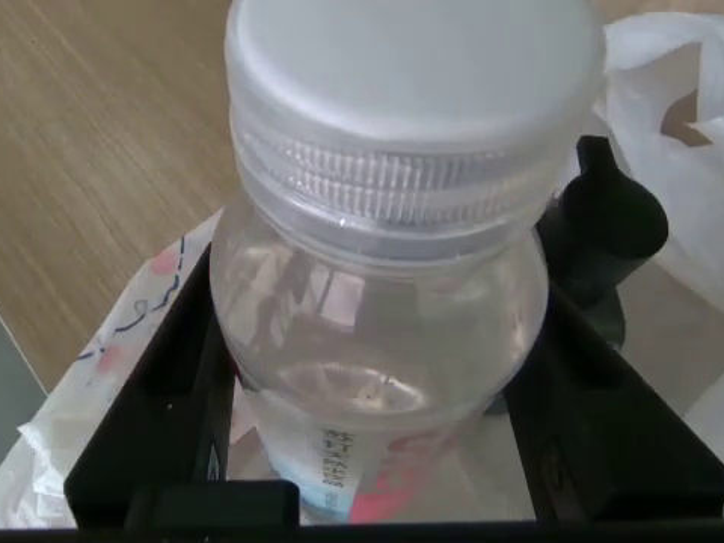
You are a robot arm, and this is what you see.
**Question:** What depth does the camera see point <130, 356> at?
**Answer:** The camera sees point <130, 356> at a depth of 16.9 cm.

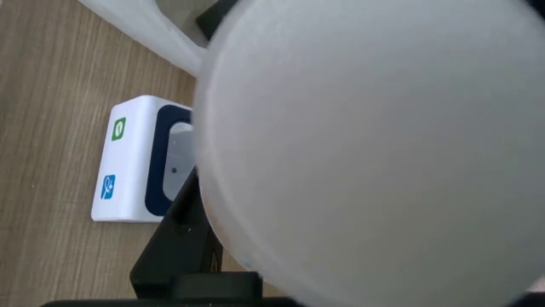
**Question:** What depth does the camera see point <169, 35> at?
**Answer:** The camera sees point <169, 35> at a depth of 24.5 cm.

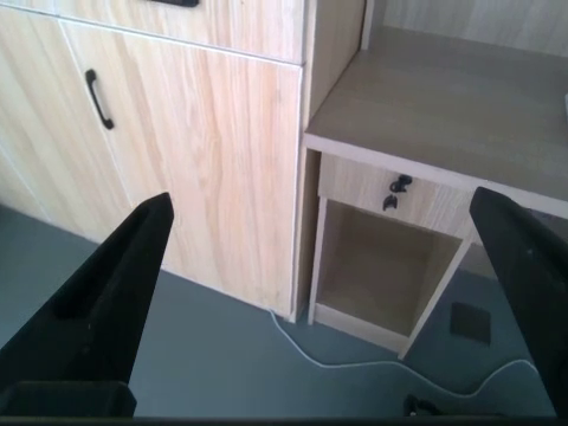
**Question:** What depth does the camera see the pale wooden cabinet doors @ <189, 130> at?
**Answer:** The camera sees the pale wooden cabinet doors @ <189, 130> at a depth of 67.3 cm.

